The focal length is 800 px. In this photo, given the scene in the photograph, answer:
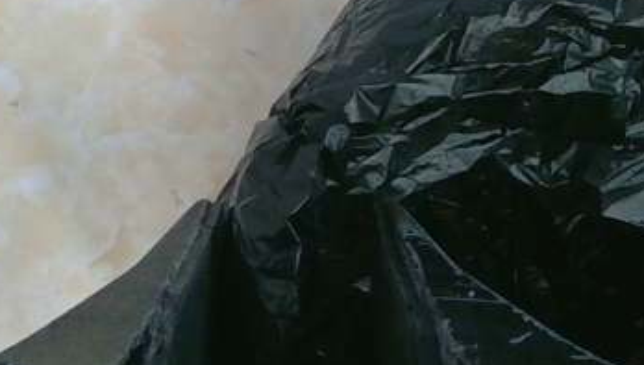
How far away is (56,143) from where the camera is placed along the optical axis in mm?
415

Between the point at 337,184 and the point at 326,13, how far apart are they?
0.352m

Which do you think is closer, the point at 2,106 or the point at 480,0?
the point at 480,0

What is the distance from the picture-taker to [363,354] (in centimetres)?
12.5

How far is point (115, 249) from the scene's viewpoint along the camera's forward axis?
419 millimetres

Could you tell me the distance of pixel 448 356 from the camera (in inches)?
3.26

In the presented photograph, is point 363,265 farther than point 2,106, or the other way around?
point 2,106

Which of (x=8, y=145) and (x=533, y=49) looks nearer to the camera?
(x=533, y=49)

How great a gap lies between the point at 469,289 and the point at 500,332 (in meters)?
0.015

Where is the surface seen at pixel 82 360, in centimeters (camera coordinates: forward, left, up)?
(7.9, 2.4, -1.7)

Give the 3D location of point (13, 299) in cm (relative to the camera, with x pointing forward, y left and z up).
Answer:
(40.3, 15.6, -5.8)

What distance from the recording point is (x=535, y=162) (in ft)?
0.483

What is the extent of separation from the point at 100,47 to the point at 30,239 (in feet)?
0.354

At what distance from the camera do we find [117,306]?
0.318 feet

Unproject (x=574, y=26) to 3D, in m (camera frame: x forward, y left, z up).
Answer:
(0.139, -0.044, 0.027)

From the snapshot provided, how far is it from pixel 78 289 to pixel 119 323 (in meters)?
0.340

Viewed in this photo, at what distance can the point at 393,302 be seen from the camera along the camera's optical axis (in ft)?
0.376

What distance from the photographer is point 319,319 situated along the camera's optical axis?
0.123 m

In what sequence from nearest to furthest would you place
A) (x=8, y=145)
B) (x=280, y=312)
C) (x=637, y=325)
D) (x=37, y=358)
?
1. (x=37, y=358)
2. (x=280, y=312)
3. (x=637, y=325)
4. (x=8, y=145)

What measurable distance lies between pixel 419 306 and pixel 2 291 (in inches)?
13.83

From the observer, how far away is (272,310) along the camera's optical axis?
12.0cm

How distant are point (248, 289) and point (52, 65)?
0.335 m

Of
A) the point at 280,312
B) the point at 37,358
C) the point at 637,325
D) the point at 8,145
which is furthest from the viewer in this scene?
the point at 8,145
